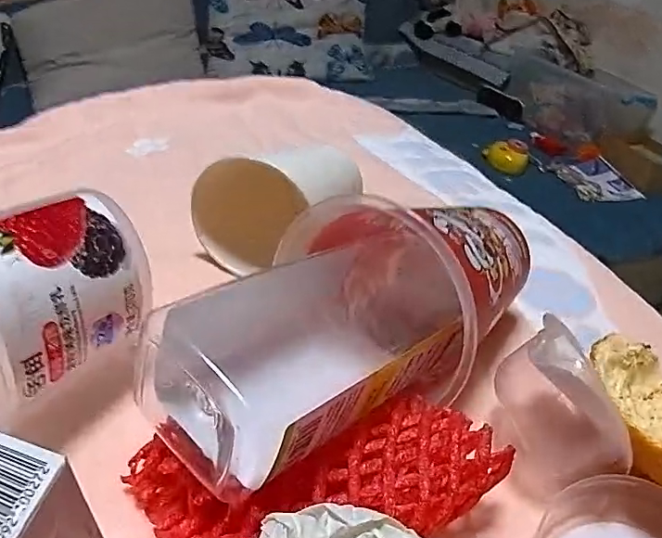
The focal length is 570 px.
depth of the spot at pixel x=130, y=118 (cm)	50.2
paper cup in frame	yes
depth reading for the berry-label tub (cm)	17.1
